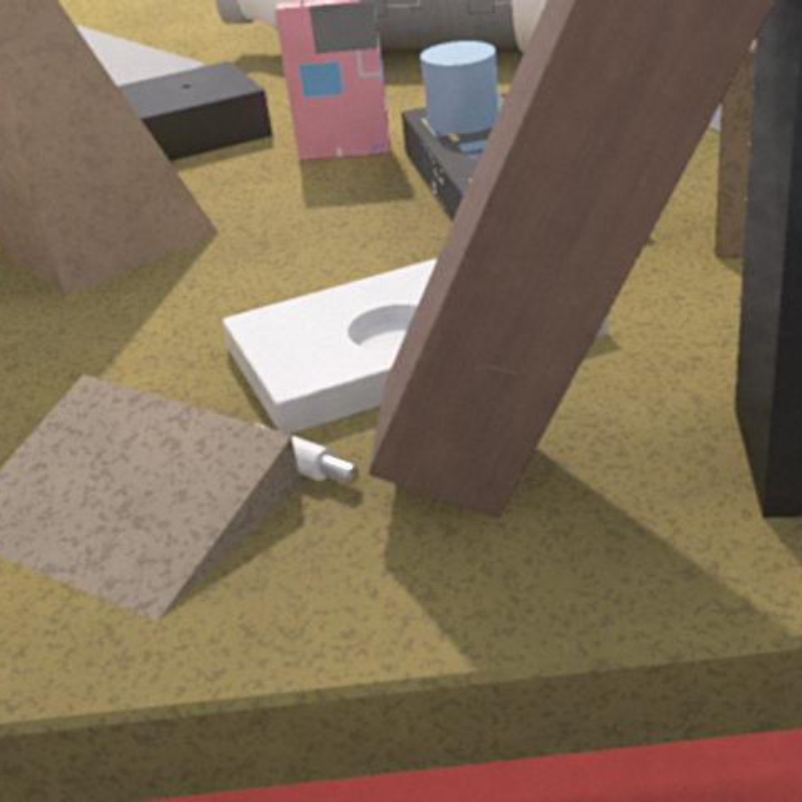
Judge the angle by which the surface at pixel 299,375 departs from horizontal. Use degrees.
0
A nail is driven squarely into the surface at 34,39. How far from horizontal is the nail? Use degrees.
0
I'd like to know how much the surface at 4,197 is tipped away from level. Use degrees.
90
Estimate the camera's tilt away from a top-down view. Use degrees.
57
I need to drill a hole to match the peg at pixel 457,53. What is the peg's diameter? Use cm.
3.0
